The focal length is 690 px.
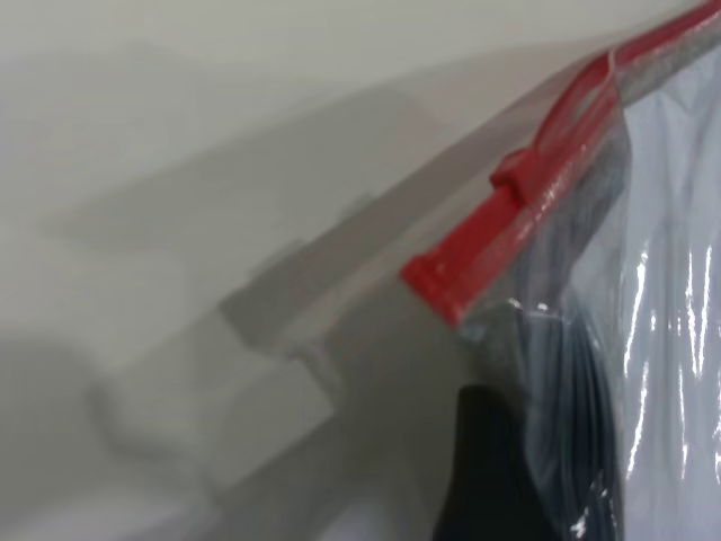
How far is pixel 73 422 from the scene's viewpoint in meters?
0.113

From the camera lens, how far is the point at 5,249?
0.364ft

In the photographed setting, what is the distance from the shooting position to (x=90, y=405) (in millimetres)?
115

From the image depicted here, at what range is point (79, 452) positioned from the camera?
0.113 meters
